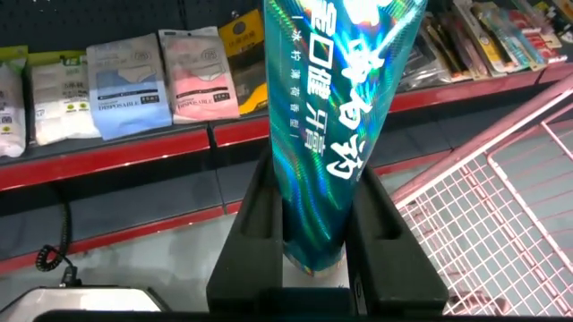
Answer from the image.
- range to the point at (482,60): 73.0 cm
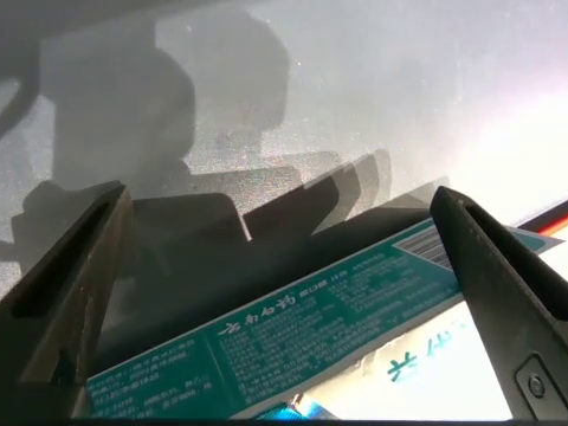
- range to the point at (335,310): 13.1 cm
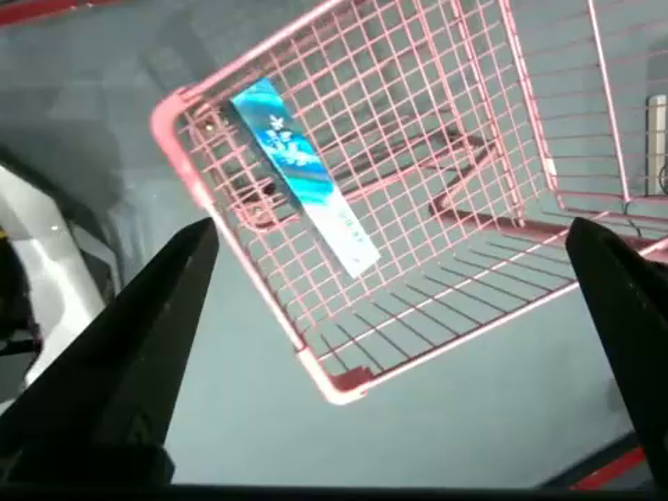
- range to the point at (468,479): 166.0 cm
